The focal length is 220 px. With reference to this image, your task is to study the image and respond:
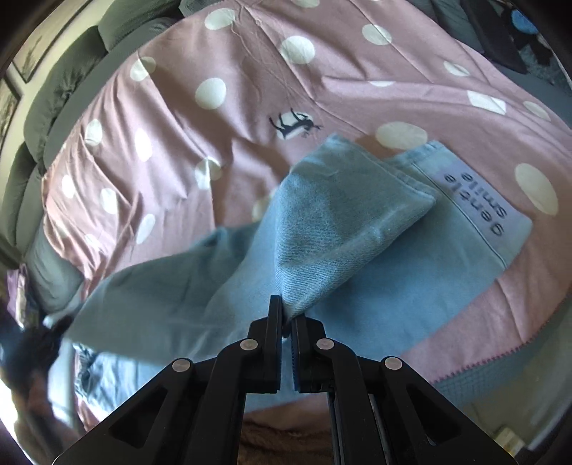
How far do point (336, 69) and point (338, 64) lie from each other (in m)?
0.01

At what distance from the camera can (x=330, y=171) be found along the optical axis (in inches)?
6.81

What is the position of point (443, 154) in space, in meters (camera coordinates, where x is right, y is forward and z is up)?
(0.171, 0.179, 0.098)

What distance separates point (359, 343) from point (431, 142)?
22.5 centimetres

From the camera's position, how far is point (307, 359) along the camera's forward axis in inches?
2.97

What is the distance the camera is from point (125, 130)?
0.34 metres

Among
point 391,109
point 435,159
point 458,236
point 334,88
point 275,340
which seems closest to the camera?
point 275,340

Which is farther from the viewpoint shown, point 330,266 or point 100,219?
point 100,219

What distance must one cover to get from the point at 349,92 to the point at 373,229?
1.053 ft

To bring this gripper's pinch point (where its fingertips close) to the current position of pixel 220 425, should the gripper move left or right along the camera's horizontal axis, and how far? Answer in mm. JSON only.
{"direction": "left", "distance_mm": 18}

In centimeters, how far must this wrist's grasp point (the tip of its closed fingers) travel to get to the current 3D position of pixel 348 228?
6.3

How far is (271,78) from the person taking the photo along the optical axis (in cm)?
32.4

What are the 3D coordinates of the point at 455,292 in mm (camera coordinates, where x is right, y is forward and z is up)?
(130, 129, -36)

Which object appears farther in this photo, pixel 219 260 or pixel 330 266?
pixel 219 260

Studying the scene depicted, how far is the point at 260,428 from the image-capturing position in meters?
0.14

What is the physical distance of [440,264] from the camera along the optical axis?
5.57 inches

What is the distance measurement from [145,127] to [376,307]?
1.583 ft

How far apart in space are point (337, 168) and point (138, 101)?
43.3 cm

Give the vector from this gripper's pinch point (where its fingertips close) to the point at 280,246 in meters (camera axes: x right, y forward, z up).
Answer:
(-0.004, 0.004, 0.036)

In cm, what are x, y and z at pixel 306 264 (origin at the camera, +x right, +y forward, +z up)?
(1.2, 12.3, -1.1)

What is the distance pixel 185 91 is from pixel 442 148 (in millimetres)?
440

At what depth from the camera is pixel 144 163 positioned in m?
0.38

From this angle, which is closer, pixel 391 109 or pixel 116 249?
pixel 391 109

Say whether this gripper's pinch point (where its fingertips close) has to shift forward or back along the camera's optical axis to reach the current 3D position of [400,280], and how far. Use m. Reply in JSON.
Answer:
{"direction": "forward", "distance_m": 0.024}

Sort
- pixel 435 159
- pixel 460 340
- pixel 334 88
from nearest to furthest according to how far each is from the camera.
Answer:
1. pixel 460 340
2. pixel 435 159
3. pixel 334 88

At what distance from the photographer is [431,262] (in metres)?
0.15

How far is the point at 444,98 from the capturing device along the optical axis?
0.21 metres
